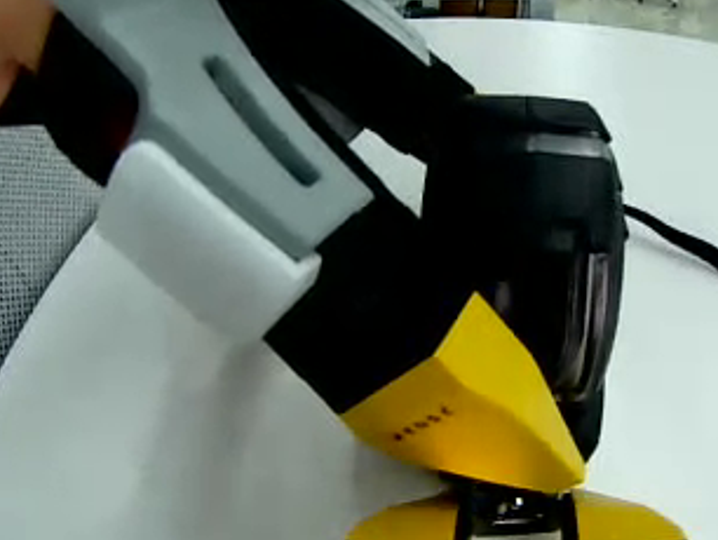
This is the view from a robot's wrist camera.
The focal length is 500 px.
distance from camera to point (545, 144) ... 9.9 centimeters
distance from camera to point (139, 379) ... 18.1 centimeters
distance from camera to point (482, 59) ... 35.6 centimeters
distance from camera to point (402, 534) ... 8.8 centimeters
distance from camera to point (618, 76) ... 31.8 centimeters
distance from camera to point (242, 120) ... 7.2 centimeters
